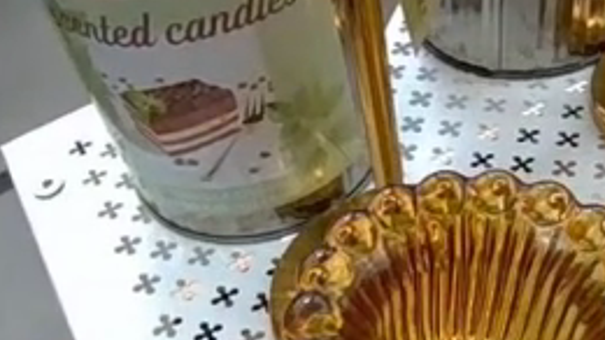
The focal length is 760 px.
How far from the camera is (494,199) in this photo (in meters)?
0.085

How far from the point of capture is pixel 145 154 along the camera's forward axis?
190 millimetres

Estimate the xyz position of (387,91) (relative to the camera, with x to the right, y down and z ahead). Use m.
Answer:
(0.016, -0.014, 0.138)

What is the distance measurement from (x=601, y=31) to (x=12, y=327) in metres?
1.342

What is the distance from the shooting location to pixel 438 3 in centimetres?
20.5

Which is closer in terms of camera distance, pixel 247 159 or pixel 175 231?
pixel 247 159

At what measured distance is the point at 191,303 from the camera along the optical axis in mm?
195

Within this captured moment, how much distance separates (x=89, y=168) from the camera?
0.781ft

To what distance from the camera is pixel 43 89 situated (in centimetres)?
185.4

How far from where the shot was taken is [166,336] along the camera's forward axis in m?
0.190

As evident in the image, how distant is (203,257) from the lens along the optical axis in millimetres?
205

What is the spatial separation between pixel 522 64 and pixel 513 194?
14.7cm

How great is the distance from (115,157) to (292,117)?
0.271ft

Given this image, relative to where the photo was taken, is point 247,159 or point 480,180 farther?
point 247,159

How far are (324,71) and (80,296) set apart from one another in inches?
3.54

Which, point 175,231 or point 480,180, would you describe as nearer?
point 480,180

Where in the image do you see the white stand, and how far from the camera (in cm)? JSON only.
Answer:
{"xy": [143, 243], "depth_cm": 21.3}

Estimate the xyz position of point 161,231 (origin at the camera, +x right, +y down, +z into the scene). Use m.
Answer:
(-0.038, 0.018, 0.214)
